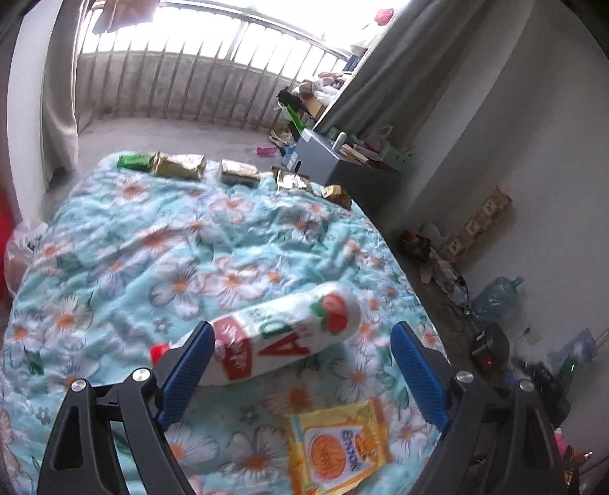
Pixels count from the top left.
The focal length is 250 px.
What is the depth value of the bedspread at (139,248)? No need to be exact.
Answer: 23 centimetres.
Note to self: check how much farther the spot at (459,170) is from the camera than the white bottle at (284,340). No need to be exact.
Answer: 121 centimetres farther.
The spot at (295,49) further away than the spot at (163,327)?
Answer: Yes
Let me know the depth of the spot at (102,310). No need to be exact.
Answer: Somewhere near 17 centimetres.
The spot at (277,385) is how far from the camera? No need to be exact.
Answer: Approximately 20 centimetres.
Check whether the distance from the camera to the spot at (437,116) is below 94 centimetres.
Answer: No
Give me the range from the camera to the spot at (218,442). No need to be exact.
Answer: 14 centimetres from the camera.
